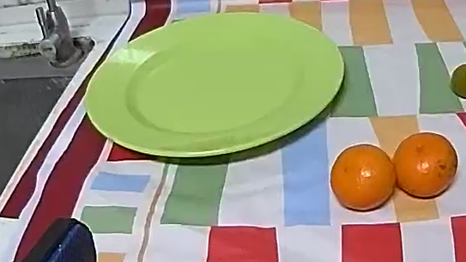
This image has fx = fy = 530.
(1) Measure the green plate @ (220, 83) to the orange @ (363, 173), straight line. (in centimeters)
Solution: 18.5 cm.
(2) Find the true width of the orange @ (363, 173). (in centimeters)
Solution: 4.0 cm.
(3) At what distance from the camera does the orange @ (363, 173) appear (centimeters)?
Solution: 31.2 cm.
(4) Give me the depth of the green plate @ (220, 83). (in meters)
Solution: 0.452 m.
